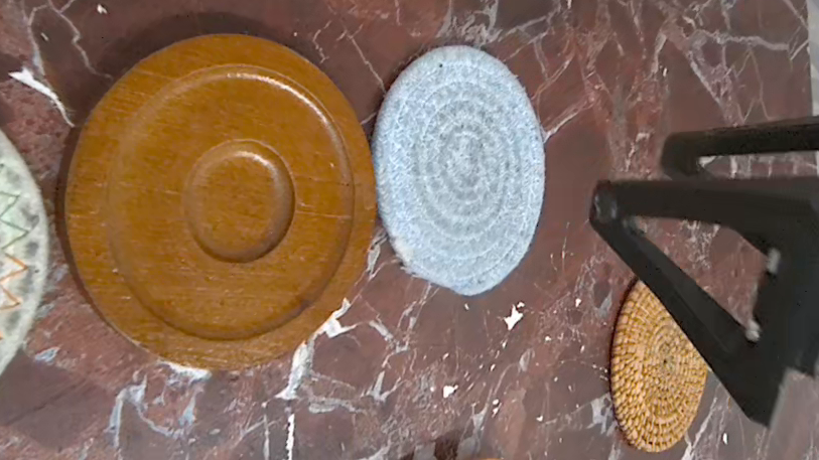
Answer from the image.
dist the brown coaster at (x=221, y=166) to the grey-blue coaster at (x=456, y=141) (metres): 0.109
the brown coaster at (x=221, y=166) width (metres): 0.107
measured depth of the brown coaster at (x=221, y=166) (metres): 0.239
